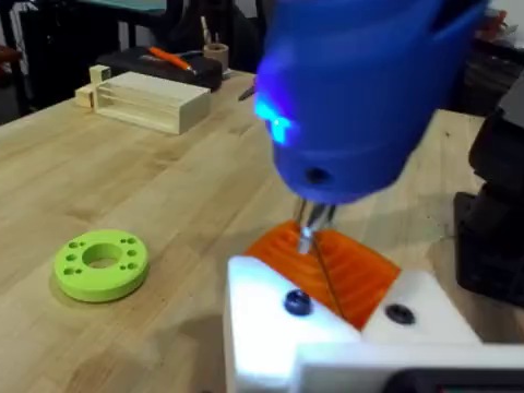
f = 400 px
Prompt: i need the depth for the lime-green disc at pixel (99,266)
Response: 397 mm

Prompt: From this photo, how wide is the lime-green disc at pixel (99,266)?
Response: 87 mm

